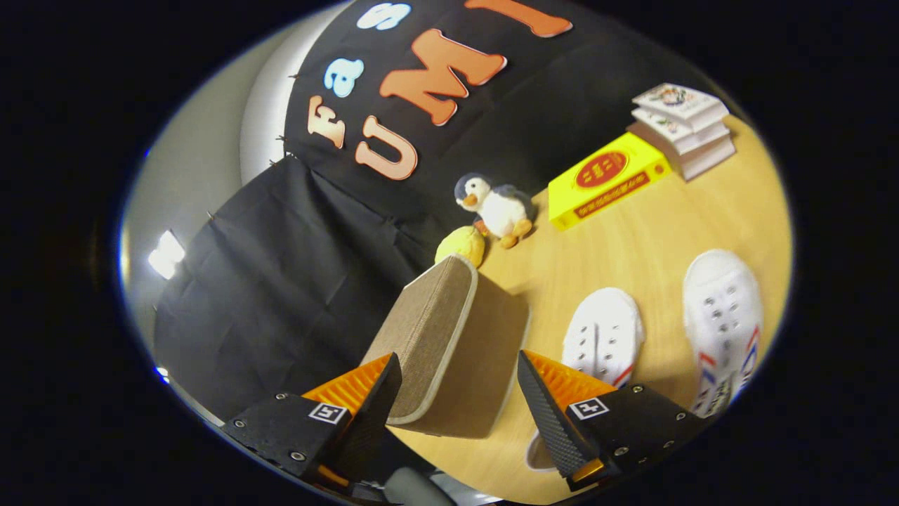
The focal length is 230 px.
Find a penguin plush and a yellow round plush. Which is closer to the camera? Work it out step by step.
Penguin plush: pixel (495, 204), depth: about 52.3 cm
Yellow round plush: pixel (462, 244), depth: about 60.3 cm
Compare the depths: 52.3 < 60.3
Closer to the camera: penguin plush
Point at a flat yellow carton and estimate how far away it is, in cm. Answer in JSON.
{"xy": [604, 180], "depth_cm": 32.6}
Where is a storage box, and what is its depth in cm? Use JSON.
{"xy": [449, 337], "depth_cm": 24.9}
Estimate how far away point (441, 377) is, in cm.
21.6
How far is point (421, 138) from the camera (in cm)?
70.9
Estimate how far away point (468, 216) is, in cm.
96.4
